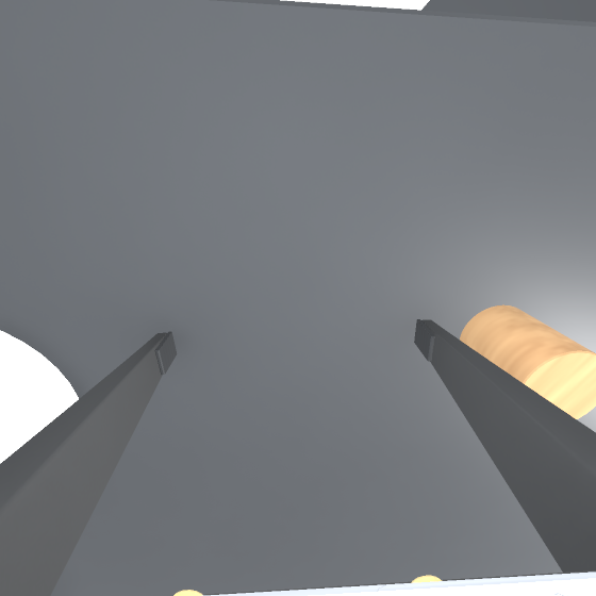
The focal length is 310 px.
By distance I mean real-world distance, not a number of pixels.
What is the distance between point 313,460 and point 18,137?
0.638 feet

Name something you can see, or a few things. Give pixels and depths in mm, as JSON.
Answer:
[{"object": "cylinder", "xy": [535, 357], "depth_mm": 112}]

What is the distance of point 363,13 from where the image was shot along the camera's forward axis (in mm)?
102

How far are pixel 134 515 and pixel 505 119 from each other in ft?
0.89

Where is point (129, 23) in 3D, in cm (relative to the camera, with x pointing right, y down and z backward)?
(-5.4, -8.7, -10.0)

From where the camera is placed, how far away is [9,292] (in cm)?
13.1

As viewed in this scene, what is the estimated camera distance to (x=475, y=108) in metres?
0.11

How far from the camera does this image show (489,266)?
138mm

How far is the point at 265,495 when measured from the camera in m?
0.18

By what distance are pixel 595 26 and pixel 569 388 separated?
4.97 inches

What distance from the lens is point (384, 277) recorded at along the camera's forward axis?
0.14 meters

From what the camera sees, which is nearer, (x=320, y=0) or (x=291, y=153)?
(x=291, y=153)

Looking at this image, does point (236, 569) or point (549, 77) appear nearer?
point (549, 77)

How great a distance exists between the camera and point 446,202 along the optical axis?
0.414 ft

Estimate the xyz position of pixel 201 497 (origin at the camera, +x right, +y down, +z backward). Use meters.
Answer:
(-0.056, 0.117, -0.183)

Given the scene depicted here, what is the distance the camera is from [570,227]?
133 millimetres

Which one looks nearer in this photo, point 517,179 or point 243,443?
point 517,179
